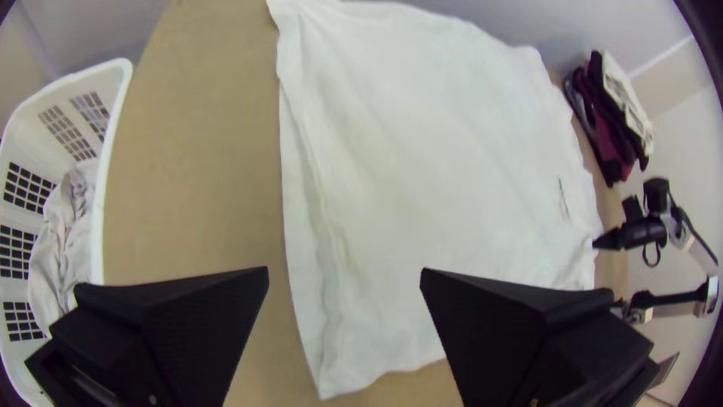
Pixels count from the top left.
**Question:** What is the depth value of the spot at (352, 332)? I need it in centimetres.
**Answer:** 22.5

**Question:** What's the camera's distance to the spot at (432, 286)? I need it in centimetres.
**Answer:** 9.7

**Question:** Is the distance from the camera to the spot at (157, 266) smaller than the distance from the camera to the spot at (410, 297)?
**Answer:** Yes

